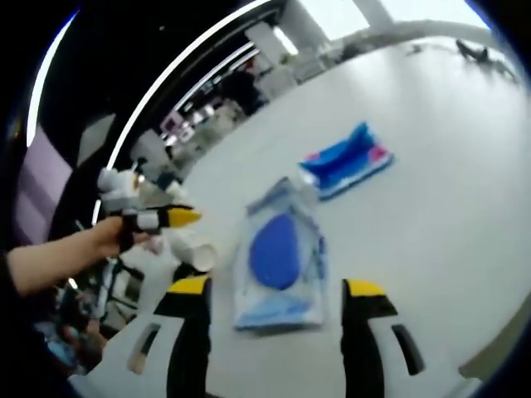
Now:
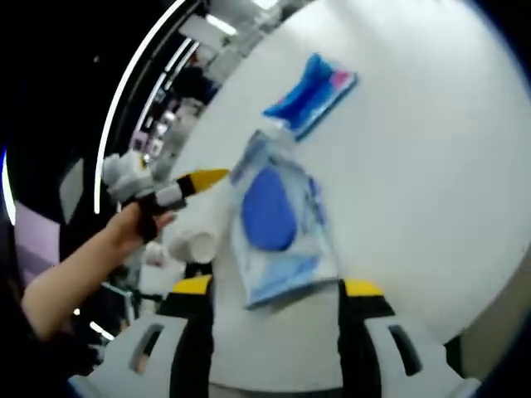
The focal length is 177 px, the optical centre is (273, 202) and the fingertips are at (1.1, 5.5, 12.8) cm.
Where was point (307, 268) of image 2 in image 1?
[298, 311]
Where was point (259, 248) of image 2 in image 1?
[258, 280]
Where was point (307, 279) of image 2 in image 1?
[297, 320]
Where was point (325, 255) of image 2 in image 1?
[317, 305]
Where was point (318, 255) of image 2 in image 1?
[311, 303]
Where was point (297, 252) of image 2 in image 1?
[293, 295]
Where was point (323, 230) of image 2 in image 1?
[320, 284]
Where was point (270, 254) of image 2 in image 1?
[267, 289]
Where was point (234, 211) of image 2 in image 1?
[243, 240]
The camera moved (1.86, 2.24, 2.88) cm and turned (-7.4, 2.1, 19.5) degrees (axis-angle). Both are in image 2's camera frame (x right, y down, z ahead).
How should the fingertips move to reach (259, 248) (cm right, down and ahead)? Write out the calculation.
Match in image 1: (258, 280)
Lens distortion: too large to triangulate
Depth by eye ≈ 19.1 cm
Right of the camera ≈ -1.6 cm
Down from the camera ≈ 5.1 cm
From the fingertips = (right, down, depth) - fingertips = (-1.6, 5.1, 19.1) - (1.1, 5.5, 12.8) = (-2.7, -0.4, 6.3) cm
If I closed now, would that point be between the fingertips? no
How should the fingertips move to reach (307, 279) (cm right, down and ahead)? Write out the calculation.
Match in image 1: (297, 320)
Lens distortion: large, but it mostly cancels out here
Corrected for the turn = (297, 320) rotated by (7.4, -2.1, -19.5) degrees = (321, 277)
Disparity in x = 321 - 307 = 14 px
Pixels from centre = 321 - 273 = 48 px
Depth = (focal length · move right - pixels from centre · move ahead) / disparity = (177 · 1.86 - 48 · 2.88) / 14 = (329.22 - 138.24) / 14 = 190.98 / 14 = 13.6 cm
Right of the camera ≈ 2.8 cm
Down from the camera ≈ 6.5 cm
From the fingertips = (right, down, depth) - fingertips = (2.8, 6.5, 13.6) - (1.1, 5.5, 12.8) = (1.7, 1.0, 0.8) cm
If I closed now, would that point be between the fingertips? maybe
